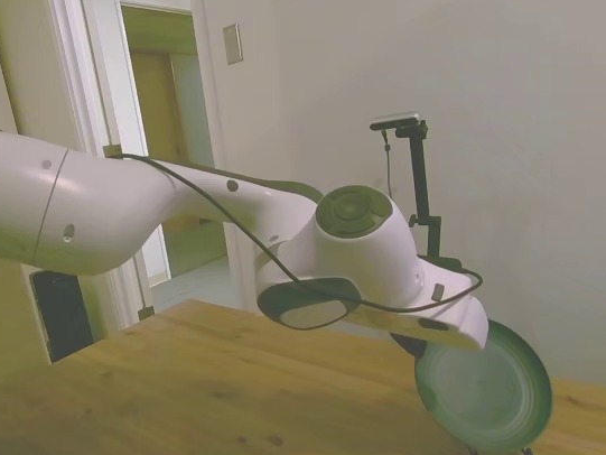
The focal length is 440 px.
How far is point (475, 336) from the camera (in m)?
0.487
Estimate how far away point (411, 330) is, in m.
0.553
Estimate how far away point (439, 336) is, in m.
0.535
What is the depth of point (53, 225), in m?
0.351
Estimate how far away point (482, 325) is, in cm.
49.8
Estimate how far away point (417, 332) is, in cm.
55.2
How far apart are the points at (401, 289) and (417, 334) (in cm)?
12.6
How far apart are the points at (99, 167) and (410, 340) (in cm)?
45.3
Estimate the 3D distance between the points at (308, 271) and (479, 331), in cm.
21.8
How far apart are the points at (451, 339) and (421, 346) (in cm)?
8.4
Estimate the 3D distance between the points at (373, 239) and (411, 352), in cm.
30.9
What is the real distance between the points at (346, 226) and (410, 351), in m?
0.321
